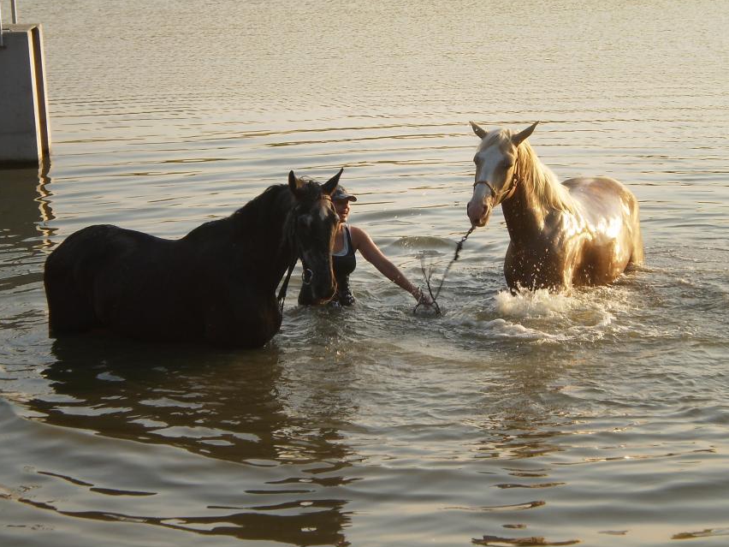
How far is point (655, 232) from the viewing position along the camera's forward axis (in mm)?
10579

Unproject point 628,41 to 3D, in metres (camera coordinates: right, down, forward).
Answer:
(5.61, -4.93, 21.68)

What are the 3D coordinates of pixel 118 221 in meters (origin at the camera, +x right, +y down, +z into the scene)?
(-2.65, -0.56, 10.98)

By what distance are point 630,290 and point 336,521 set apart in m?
4.55

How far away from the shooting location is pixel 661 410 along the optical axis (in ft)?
20.0

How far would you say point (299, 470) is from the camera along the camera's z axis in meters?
5.51

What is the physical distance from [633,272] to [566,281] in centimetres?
136

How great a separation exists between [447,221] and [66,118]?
26.0ft

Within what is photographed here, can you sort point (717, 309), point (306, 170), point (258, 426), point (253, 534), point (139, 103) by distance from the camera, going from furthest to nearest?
point (139, 103), point (306, 170), point (717, 309), point (258, 426), point (253, 534)

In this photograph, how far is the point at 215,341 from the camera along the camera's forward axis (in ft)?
23.8

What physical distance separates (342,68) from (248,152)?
6389 mm

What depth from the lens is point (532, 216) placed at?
7771mm

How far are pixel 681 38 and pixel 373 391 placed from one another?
1746cm

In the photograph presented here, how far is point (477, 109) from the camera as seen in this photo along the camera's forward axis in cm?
1591

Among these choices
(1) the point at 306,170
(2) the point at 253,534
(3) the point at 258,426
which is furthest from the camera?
(1) the point at 306,170

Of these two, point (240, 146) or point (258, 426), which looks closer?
point (258, 426)

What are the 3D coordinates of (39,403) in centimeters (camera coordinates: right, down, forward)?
(-207, 83, 649)

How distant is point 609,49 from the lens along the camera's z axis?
20.9 metres

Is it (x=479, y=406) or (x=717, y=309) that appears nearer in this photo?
(x=479, y=406)

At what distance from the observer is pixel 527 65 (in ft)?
64.3

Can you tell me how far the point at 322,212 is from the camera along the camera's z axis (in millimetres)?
6270

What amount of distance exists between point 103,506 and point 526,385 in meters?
2.86
